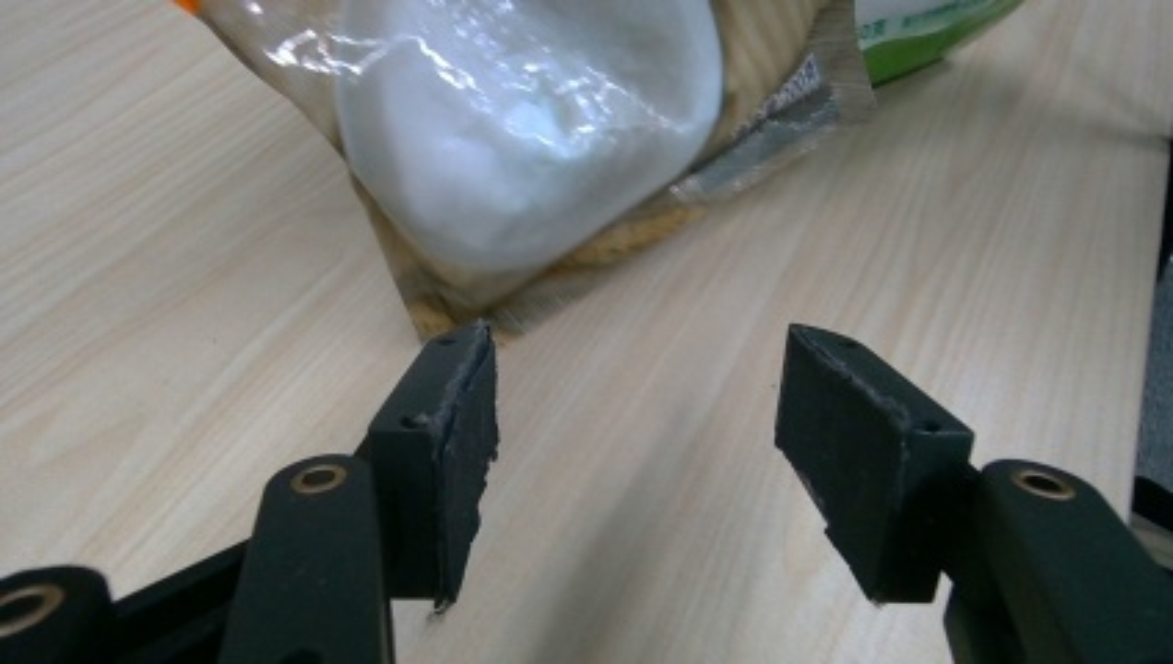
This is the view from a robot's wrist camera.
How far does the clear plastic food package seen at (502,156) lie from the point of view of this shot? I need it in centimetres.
About 14.4cm.
